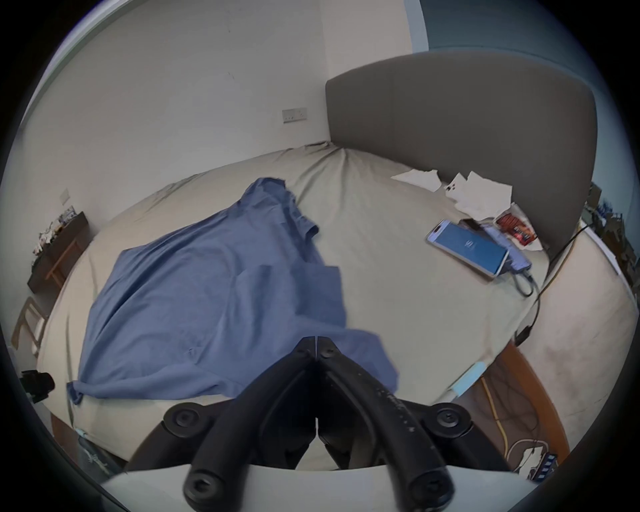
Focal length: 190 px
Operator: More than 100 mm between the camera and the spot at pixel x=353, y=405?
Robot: No
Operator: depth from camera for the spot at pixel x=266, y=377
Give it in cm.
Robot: ~6.6 cm
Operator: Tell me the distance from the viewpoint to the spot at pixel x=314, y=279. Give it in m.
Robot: ~0.283 m
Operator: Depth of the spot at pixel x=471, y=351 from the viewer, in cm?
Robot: ~16.8 cm
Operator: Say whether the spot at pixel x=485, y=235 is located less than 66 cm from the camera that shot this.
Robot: Yes
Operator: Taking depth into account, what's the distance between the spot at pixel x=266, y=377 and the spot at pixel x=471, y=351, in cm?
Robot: ~24.6 cm
